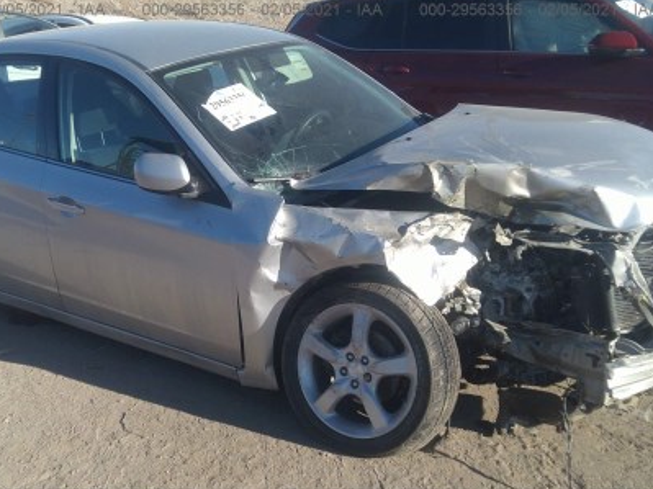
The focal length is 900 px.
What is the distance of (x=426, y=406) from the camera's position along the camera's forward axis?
11.5 feet

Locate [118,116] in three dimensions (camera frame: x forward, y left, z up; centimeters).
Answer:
(427, 98, 60)

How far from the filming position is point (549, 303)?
3.69 m

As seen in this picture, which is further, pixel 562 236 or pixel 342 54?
pixel 342 54

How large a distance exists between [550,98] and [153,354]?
3.97 m

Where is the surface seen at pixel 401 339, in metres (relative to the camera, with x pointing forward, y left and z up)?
(3.54, -0.29, -0.37)

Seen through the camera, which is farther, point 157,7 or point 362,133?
point 157,7

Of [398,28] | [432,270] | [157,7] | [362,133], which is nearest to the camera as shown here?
[432,270]

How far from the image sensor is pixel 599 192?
3610 millimetres

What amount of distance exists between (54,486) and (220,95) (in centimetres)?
191

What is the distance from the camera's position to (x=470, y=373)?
12.7 feet

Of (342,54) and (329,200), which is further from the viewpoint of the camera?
(342,54)

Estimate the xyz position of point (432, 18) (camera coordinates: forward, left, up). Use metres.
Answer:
(7.70, -0.88, 1.87)

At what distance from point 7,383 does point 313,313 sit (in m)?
1.78

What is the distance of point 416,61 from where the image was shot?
7.64 m

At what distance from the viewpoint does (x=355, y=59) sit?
792cm

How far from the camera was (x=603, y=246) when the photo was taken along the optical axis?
353 centimetres

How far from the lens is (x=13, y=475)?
3631 millimetres

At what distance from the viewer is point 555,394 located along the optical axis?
3777 mm

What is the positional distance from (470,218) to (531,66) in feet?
12.8

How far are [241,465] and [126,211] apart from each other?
4.15 feet

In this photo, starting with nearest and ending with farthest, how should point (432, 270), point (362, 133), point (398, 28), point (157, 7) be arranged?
point (432, 270) < point (362, 133) < point (398, 28) < point (157, 7)

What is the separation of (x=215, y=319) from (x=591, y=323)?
61.1 inches
